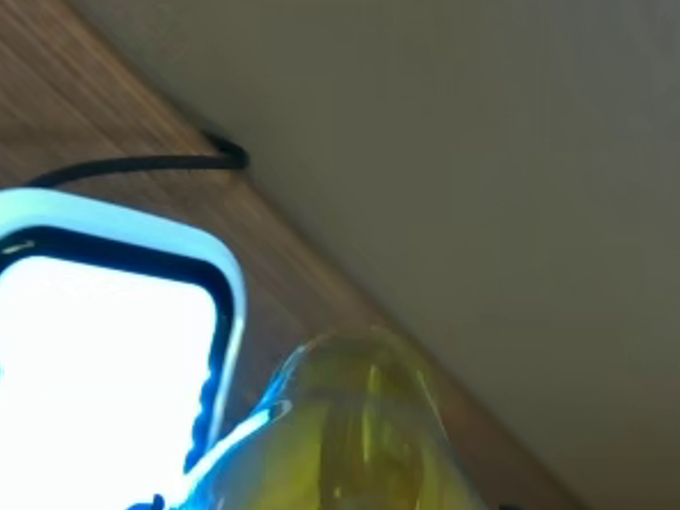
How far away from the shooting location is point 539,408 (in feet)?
1.578

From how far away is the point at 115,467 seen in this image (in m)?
0.173

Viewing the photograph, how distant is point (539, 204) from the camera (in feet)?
1.020

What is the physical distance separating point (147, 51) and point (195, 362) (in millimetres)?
153

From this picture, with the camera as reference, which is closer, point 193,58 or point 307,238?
point 193,58

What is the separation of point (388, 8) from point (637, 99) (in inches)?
3.55

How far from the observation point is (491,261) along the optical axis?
35.5 centimetres

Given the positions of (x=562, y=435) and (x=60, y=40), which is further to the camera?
(x=562, y=435)

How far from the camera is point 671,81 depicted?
0.802ft

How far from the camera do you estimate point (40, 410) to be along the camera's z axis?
15.5 cm

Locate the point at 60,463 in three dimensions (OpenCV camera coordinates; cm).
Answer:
(-6.1, 4.6, 16.1)

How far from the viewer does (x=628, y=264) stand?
0.331 m

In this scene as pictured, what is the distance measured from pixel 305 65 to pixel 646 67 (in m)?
0.118

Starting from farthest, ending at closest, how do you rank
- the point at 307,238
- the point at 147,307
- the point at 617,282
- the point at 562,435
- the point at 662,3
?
the point at 562,435 → the point at 307,238 → the point at 617,282 → the point at 662,3 → the point at 147,307

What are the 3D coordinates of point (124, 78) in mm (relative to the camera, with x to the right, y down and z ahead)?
(-85, -69, 291)

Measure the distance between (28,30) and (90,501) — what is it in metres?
0.172

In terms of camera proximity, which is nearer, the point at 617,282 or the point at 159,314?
the point at 159,314

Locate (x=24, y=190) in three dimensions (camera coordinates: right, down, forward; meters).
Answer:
(-0.064, -0.013, 0.148)

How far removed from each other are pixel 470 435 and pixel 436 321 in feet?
0.359

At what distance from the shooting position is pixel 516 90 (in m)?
0.262

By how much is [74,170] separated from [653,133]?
20.6cm

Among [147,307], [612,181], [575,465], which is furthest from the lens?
[575,465]

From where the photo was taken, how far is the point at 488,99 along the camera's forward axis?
26.9cm
